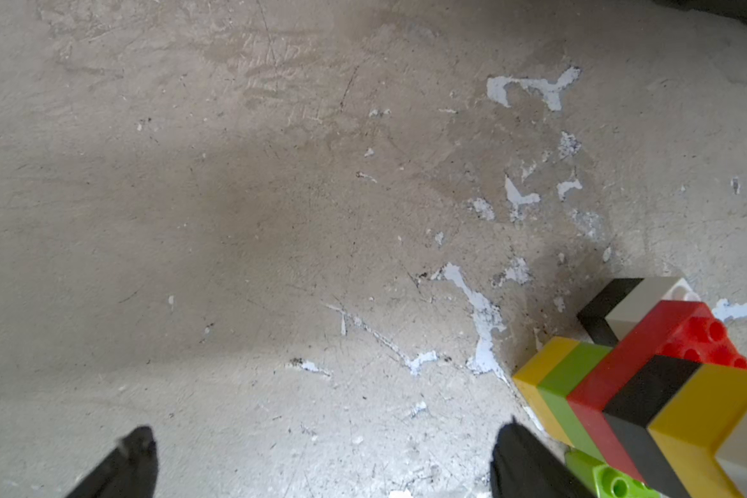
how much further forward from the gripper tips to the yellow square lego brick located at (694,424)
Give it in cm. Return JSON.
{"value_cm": 2.3}
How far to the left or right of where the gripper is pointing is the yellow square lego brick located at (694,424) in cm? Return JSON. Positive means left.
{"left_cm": -10.6}
